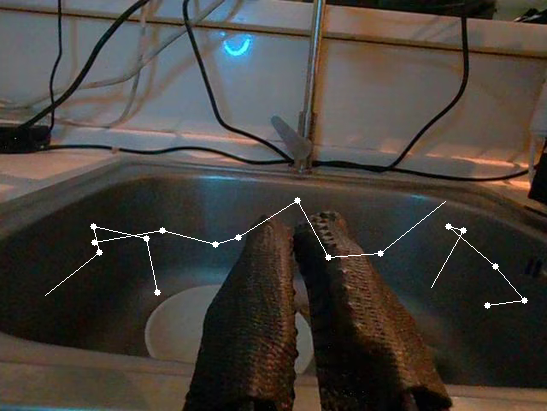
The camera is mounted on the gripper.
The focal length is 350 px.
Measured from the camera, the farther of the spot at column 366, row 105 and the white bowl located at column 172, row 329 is the spot at column 366, row 105.
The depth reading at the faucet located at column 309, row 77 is 48cm.
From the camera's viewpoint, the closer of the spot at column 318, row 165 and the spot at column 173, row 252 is the spot at column 173, row 252.
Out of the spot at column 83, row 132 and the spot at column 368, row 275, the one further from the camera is the spot at column 83, row 132.
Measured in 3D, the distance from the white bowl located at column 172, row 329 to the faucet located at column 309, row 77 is 37cm.
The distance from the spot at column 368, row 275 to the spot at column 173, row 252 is 44cm.
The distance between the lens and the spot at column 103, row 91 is 53cm.
